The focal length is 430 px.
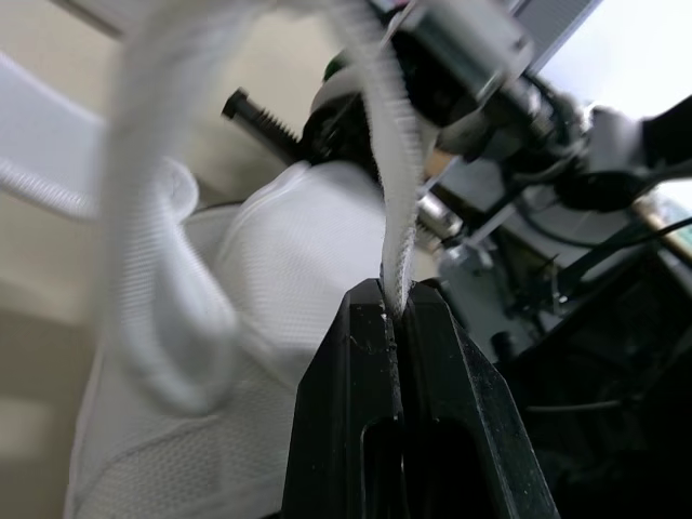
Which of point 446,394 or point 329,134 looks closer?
point 446,394

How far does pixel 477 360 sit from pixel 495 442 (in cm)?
1.3

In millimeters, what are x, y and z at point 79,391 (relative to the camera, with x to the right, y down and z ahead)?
(-72, 36, 112)

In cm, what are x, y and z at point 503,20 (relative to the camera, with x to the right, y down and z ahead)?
(5.5, -8.5, 14.9)

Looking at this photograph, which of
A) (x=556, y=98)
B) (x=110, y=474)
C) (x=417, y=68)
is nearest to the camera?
(x=110, y=474)

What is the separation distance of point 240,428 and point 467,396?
1.79 inches

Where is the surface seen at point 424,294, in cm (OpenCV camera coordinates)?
(1.4, 0.7, 7.8)

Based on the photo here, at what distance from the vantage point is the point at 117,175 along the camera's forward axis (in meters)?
0.080

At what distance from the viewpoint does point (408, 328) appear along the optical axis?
0.071m

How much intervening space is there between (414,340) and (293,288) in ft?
0.168

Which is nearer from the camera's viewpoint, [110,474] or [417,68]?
[110,474]

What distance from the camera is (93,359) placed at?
0.395 feet

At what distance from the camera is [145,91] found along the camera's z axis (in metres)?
0.079

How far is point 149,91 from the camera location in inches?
3.12

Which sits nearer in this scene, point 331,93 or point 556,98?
point 331,93

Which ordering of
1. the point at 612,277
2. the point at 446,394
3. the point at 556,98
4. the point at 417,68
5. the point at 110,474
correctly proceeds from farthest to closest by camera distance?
1. the point at 612,277
2. the point at 556,98
3. the point at 417,68
4. the point at 110,474
5. the point at 446,394

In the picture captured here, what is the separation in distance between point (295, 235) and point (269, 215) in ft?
0.035

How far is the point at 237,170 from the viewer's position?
21.7 centimetres

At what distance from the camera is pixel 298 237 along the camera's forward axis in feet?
0.436

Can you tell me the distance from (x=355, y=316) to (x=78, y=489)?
76 millimetres

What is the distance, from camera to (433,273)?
277 millimetres

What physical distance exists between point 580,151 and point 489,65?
7.86 inches

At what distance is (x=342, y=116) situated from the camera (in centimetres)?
19.1
